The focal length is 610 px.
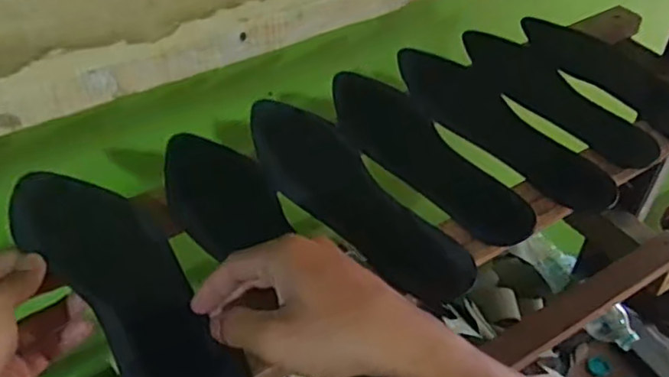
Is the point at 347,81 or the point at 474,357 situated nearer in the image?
the point at 474,357

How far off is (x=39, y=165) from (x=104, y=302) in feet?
0.96

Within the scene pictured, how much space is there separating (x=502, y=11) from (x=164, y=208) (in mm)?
499

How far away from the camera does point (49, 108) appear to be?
21.3 cm

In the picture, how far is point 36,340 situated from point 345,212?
0.722 feet

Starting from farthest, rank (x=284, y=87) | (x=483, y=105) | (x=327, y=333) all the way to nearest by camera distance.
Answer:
(x=284, y=87), (x=483, y=105), (x=327, y=333)

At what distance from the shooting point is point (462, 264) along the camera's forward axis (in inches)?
16.95

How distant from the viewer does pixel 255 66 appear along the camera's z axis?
2.189 ft

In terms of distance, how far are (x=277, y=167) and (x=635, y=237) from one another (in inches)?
19.39

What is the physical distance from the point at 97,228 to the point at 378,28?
435 millimetres

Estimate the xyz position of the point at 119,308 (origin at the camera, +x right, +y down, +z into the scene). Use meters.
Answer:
(-0.126, 0.071, 0.374)

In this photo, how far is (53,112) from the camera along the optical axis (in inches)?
8.47

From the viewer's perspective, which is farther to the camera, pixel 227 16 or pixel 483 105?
pixel 483 105

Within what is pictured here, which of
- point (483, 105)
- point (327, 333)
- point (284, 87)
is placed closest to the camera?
point (327, 333)

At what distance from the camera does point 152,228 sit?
428 mm

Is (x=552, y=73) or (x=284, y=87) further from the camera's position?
(x=284, y=87)

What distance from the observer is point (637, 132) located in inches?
21.11

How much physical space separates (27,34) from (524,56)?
19.91 inches

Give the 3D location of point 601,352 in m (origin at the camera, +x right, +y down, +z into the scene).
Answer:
(0.399, 0.245, 0.874)

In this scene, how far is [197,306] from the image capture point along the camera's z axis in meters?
0.38

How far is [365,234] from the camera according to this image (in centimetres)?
45.6

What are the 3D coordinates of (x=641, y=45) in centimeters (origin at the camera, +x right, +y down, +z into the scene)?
(35.3, -16.4, 68.3)

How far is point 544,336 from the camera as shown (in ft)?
2.55
